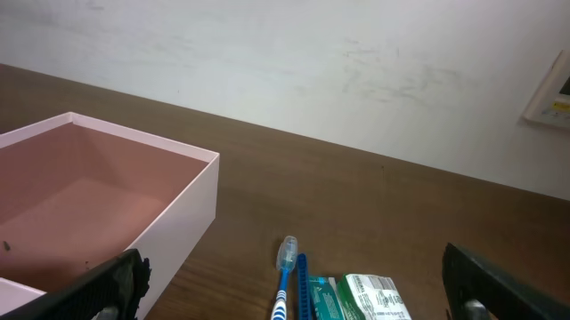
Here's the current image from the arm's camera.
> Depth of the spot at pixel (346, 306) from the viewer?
About 26.4 cm.
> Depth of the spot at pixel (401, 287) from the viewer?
About 31.9 cm.
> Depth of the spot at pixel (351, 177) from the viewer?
About 51.7 cm.
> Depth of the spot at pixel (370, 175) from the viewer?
About 53.6 cm.
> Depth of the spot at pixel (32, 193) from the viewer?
About 31.9 cm.
